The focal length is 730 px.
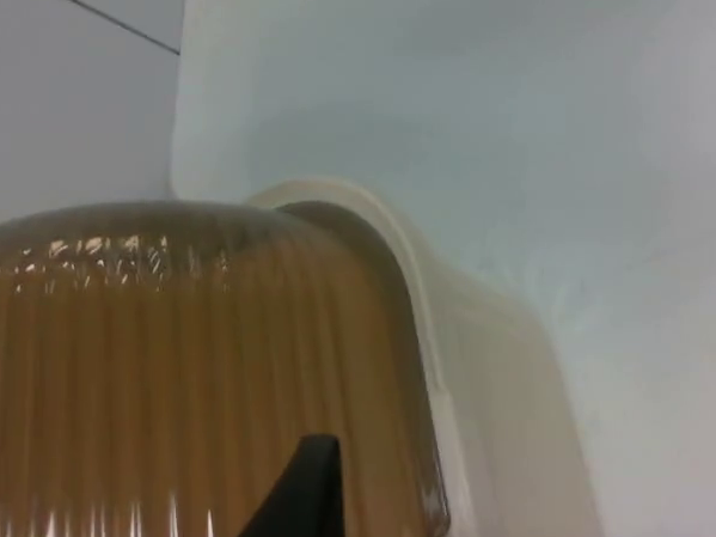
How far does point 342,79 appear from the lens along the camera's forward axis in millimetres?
450

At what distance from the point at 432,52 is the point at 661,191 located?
15.7 cm

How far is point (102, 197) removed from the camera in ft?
1.799

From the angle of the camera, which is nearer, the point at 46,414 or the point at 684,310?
the point at 46,414

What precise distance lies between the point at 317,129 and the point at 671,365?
0.250m

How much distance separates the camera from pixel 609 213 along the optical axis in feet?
1.080

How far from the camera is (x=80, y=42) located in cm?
54.9

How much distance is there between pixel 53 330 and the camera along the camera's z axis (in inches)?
8.76

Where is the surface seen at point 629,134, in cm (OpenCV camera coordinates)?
(12.2, -6.0, 33.2)

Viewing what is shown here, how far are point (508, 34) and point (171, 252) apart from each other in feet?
0.766

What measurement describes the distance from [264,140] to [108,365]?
290mm

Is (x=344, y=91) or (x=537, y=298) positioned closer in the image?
(x=537, y=298)

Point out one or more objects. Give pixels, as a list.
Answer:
- ribbed lid (189, 376)

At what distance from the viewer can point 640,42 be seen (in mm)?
339

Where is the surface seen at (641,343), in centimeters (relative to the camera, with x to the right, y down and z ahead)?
(11.8, 3.2, 30.8)

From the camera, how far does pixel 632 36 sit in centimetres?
34.3

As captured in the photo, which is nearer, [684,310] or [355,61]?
[684,310]

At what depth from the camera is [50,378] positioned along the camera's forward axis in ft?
0.711
